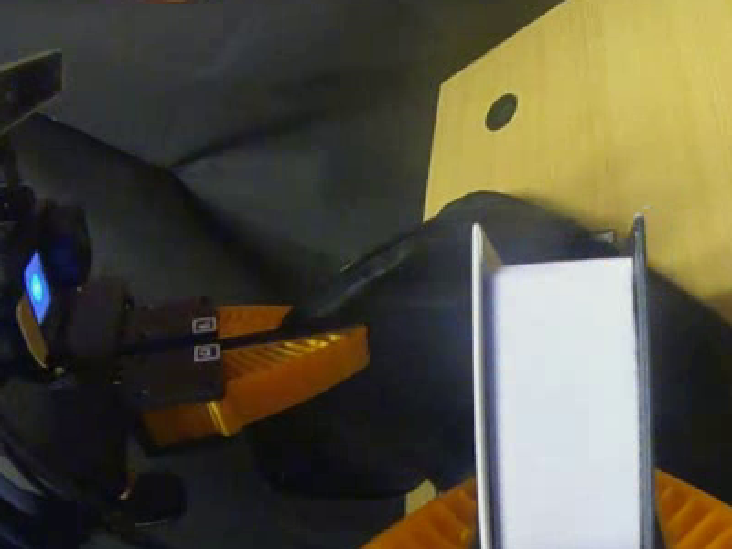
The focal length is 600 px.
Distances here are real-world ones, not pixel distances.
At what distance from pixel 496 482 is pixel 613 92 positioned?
55.0cm

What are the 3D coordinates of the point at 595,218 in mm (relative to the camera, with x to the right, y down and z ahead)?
(212, -59, 516)

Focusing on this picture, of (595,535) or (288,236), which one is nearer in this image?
(595,535)

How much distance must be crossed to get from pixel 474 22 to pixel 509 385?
2.349 feet

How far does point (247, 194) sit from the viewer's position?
1126 millimetres

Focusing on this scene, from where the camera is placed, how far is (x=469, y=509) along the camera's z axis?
122 millimetres

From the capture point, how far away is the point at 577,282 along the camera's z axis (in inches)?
4.42

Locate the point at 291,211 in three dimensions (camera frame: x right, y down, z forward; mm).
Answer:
(-147, -134, 1137)

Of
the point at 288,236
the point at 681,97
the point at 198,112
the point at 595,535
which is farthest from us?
the point at 288,236

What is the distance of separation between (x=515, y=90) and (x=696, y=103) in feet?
0.967

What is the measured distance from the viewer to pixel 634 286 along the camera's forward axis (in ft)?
0.352

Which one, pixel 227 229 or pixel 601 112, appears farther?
pixel 227 229

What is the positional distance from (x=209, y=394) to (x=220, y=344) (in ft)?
0.134

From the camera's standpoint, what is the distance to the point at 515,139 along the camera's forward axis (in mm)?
668

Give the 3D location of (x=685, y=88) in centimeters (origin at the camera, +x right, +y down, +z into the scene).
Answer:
(28.3, -19.5, 45.5)

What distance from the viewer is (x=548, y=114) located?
2.055 feet

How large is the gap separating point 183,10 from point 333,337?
2.063ft

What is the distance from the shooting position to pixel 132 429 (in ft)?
0.851

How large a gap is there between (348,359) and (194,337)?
8.1 centimetres

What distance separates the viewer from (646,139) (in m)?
0.483

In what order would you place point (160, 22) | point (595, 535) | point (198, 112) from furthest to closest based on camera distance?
point (198, 112) > point (160, 22) > point (595, 535)

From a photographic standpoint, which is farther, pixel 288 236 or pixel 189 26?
pixel 288 236

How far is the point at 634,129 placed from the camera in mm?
501
